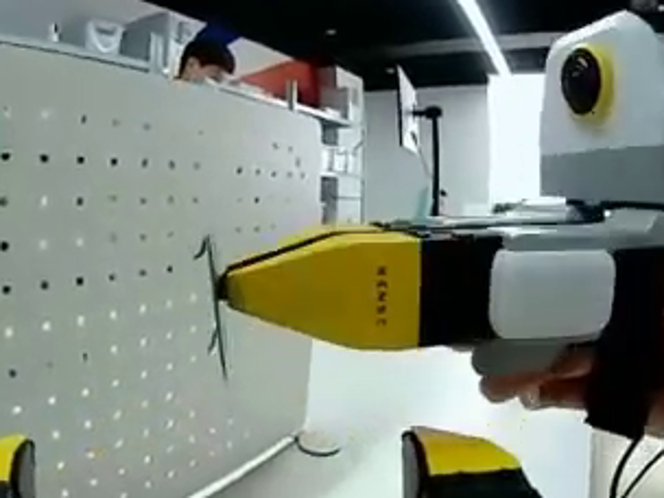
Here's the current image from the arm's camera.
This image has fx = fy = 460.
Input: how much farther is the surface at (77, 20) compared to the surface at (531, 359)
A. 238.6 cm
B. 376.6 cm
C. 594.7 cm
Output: A.
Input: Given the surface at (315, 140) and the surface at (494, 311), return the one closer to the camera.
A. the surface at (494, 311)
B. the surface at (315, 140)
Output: A.
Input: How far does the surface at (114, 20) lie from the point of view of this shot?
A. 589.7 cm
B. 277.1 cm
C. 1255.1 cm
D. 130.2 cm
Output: B.
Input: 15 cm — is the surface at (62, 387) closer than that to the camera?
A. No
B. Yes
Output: A.
